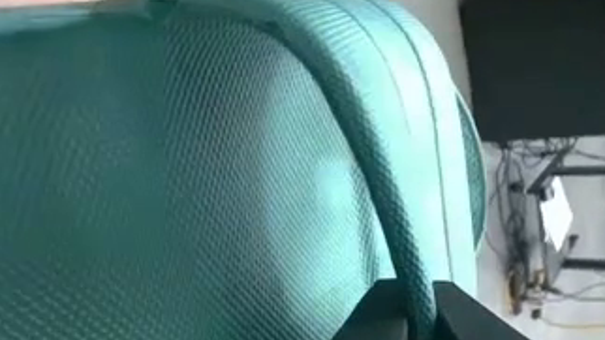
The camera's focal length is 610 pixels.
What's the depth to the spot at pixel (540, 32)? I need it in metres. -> 2.257 metres.
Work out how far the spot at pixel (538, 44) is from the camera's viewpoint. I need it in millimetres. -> 2275 millimetres.
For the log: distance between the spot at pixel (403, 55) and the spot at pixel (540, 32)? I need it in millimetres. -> 2371 millimetres.
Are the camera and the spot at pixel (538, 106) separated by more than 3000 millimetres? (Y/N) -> N.
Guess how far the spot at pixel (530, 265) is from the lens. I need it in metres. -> 3.044 metres.
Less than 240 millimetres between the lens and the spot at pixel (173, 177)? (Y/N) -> Y.
